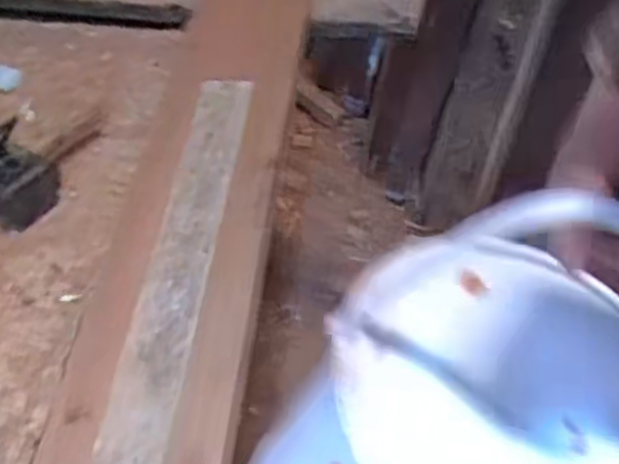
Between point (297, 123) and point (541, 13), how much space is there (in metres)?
0.62

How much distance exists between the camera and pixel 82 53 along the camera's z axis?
42.93 inches

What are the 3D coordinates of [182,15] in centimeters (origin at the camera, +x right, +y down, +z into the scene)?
(-17.1, -29.2, 112.4)

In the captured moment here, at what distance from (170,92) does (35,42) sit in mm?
270

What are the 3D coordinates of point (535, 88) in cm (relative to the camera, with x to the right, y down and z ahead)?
(38.5, -24.4, 142.0)

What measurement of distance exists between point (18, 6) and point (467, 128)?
0.76 m

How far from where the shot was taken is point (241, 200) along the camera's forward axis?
2.564 ft

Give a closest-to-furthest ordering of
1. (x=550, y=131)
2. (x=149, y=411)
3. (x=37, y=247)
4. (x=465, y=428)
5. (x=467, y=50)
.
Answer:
(x=465, y=428)
(x=149, y=411)
(x=37, y=247)
(x=467, y=50)
(x=550, y=131)

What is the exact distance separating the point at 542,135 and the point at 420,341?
48.10 inches

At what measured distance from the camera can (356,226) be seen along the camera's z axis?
5.560 feet

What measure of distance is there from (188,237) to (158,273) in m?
0.05

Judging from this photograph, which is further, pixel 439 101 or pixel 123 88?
pixel 439 101

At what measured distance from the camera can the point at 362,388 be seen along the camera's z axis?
0.36m

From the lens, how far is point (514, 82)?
4.551 feet

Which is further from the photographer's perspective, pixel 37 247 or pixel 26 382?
pixel 37 247

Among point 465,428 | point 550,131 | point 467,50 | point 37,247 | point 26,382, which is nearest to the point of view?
point 465,428

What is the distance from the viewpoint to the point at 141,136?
0.93 metres

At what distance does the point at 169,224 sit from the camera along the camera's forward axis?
0.72 m

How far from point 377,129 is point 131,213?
1.00 metres

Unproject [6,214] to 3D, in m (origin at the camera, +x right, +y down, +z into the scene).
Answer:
(-0.312, -0.018, 0.845)

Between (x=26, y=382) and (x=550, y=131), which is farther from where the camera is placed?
(x=550, y=131)

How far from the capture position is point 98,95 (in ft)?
3.25

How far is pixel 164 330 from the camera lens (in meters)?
0.63
